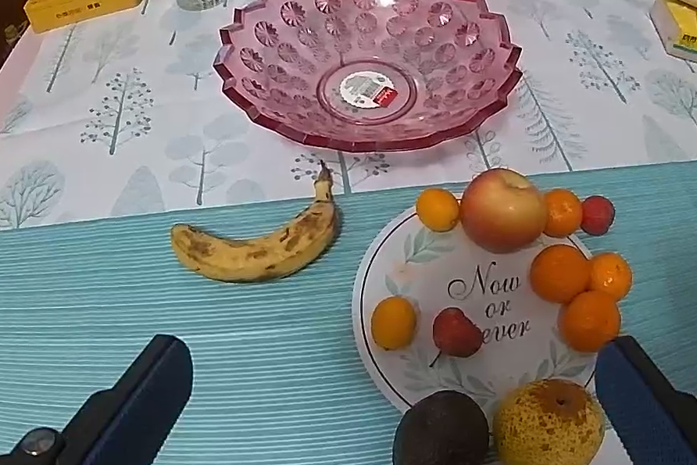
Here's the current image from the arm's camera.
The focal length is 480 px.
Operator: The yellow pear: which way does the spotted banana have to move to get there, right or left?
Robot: right
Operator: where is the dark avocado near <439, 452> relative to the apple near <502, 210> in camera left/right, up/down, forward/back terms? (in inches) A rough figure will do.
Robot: left 2, down 5, back 4
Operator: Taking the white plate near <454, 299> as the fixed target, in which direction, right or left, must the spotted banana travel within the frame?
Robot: right
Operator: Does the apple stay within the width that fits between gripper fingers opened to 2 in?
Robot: Nope
